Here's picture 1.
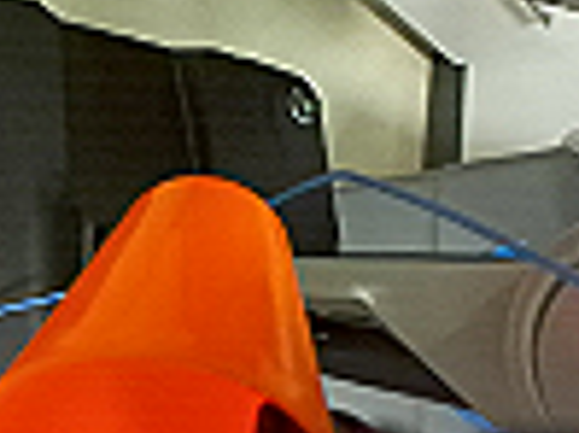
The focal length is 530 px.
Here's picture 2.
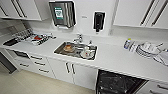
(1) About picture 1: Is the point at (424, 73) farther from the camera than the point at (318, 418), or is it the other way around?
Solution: point at (424, 73)
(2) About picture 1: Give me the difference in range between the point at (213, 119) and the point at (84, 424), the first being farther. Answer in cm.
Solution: 52.3
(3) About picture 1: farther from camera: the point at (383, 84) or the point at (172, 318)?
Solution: point at (383, 84)
